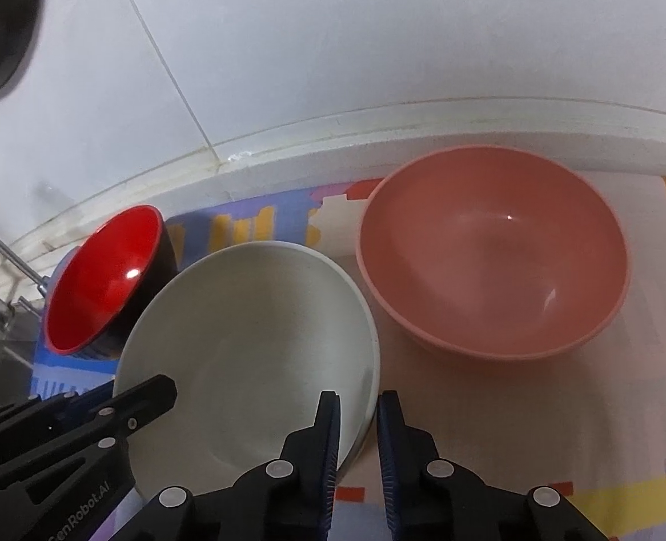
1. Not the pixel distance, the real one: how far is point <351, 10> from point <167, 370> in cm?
22.8
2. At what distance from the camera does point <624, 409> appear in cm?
11.9
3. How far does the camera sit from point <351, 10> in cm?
16.9
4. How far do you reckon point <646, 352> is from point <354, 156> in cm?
22.6
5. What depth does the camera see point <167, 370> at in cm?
16.3
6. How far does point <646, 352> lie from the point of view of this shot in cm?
13.0
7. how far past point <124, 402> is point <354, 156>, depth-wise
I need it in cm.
11.8
